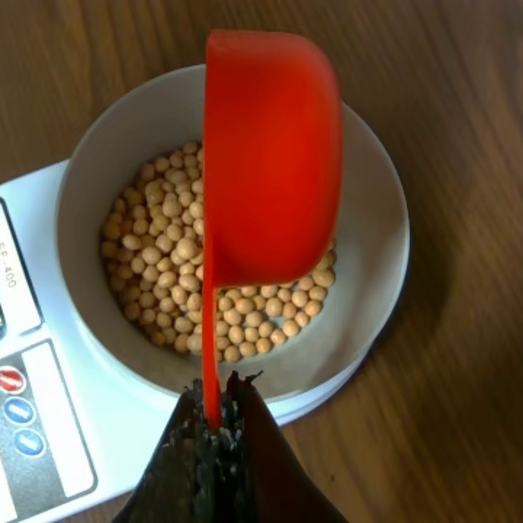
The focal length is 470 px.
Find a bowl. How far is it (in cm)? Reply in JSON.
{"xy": [154, 118], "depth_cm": 18.2}
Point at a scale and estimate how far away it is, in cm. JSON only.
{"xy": [54, 423], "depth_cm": 20.4}
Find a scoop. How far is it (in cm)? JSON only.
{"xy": [273, 124], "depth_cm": 9.6}
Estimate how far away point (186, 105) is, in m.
0.183
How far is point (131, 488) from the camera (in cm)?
19.8
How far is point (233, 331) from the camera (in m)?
0.187
